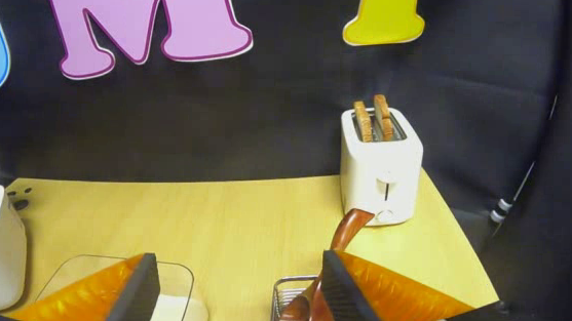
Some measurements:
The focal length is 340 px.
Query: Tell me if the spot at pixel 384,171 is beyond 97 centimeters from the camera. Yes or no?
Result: No
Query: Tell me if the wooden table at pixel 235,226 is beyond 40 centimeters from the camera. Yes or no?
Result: Yes
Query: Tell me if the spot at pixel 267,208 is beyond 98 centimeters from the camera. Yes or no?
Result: No
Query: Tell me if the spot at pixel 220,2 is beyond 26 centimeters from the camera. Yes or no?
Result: Yes
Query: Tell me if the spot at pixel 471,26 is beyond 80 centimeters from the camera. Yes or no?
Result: No
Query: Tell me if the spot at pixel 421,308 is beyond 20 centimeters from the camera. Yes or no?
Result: No
